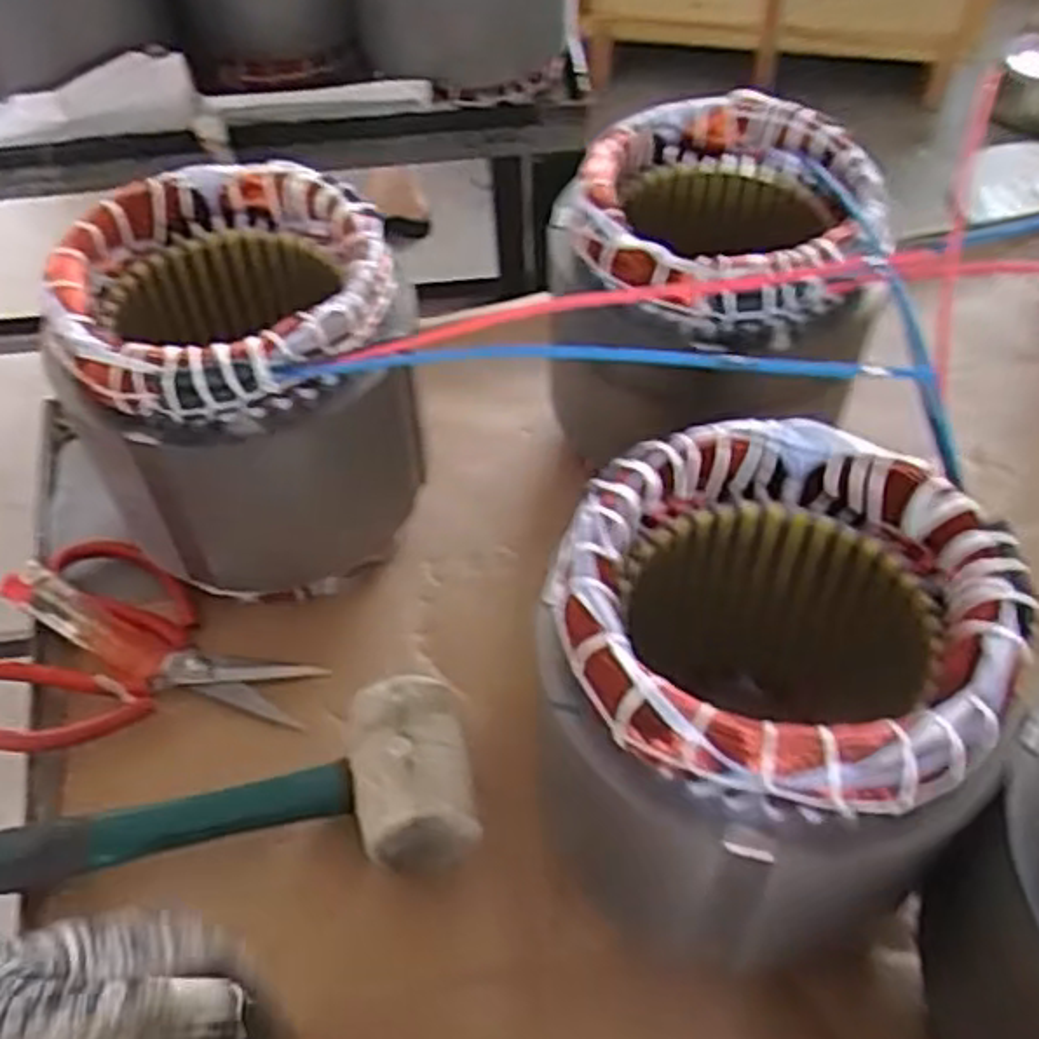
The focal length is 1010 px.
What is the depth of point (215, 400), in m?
0.407
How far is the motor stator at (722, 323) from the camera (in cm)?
51.0
